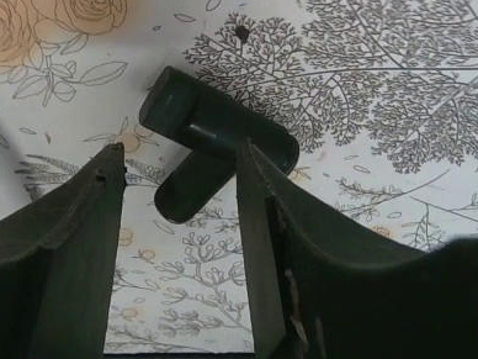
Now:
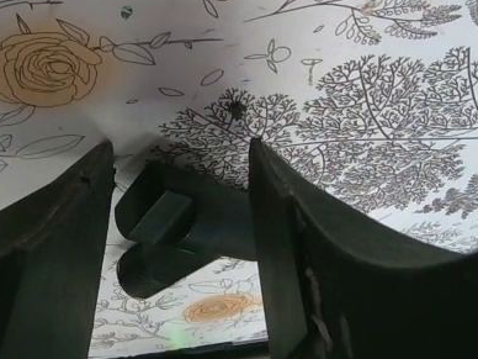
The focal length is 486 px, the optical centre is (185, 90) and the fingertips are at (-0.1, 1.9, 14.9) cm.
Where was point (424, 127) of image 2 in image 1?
[436, 54]
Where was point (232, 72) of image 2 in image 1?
out of view
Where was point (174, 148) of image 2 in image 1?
[200, 76]
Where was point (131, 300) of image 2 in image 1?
[203, 265]
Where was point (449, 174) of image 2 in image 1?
out of view
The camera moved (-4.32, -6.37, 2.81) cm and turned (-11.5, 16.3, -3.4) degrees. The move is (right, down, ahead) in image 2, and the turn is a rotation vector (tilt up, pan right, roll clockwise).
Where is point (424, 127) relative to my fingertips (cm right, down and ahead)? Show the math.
In image 1: (436, 54)
Lens distortion: small
Without the rotation = (436, 54) rotated by (11.5, -16.3, 3.4) degrees = (289, -29)
Shift in y = -29 - 127 = -156 px
Pixels from centre = -29 - 90 = -119 px
Depth = (focal length * move down - pixels from centre * move ahead) / shift = (486 * (-6.37) - (-119) * 2.81) / (-156) = (-3095.82 - (-334.39)) / (-156) = -2761.43 / (-156) = 17.7 cm
Right of the camera = (x - centre x) * depth / focal length = (424 - 185) * 17.7 / 486 = 8.7 cm
Down from the camera = (y - centre y) * depth / focal length = (127 - 90) * 17.7 / 486 = 1.3 cm
Offset = (right, down, depth) - fingertips = (8.7, 1.3, 17.7) - (-0.1, 1.9, 14.9) = (8.8, -0.6, 2.8) cm
Between the fingers? no
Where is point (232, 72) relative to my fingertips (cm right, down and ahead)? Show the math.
In image 1: out of view, so can't triangulate
Depth by eye ~ 13.6 cm
Right of the camera = (x - centre x) * depth / focal length = (232 - 185) * 13.6 / 486 = 1.3 cm
Down from the camera = (y - centre y) * depth / focal length = (72 - 90) * 13.6 / 486 = -0.5 cm
Offset = (right, down, depth) - fingertips = (1.3, -0.5, 13.6) - (-0.1, 1.9, 14.9) = (1.4, -2.4, -1.3) cm
Between the fingers? no
